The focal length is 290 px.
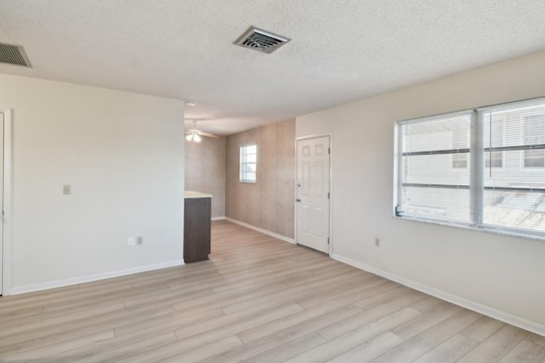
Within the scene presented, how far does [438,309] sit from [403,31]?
2744 mm

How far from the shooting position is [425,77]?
317 cm

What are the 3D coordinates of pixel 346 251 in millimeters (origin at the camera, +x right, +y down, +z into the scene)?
(1187, 1112, 4583)

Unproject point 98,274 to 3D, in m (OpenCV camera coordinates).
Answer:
(-2.24, 1.20, 3.95)

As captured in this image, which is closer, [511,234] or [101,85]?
[511,234]

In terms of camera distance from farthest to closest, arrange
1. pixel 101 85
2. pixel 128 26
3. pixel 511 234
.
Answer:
pixel 101 85 → pixel 511 234 → pixel 128 26

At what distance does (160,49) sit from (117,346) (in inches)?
99.3

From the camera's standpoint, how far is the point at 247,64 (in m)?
2.90

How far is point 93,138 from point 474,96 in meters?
4.57

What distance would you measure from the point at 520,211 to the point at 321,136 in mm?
3072

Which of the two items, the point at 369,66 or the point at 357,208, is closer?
the point at 369,66

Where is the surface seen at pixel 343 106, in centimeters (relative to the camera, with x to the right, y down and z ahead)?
(116, -123, 459)

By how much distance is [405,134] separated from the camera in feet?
12.2

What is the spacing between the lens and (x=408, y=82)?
3366mm

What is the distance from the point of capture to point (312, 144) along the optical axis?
17.4 feet

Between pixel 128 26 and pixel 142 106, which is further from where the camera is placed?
pixel 142 106

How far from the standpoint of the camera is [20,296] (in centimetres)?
346

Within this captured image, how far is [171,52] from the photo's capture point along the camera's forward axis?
268 centimetres

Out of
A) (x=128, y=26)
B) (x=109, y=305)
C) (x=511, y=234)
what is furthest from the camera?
(x=109, y=305)

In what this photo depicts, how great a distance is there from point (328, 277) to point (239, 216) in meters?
4.39

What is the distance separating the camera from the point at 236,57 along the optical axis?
273 cm

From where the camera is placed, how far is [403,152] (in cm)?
374

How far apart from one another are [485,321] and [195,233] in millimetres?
3861
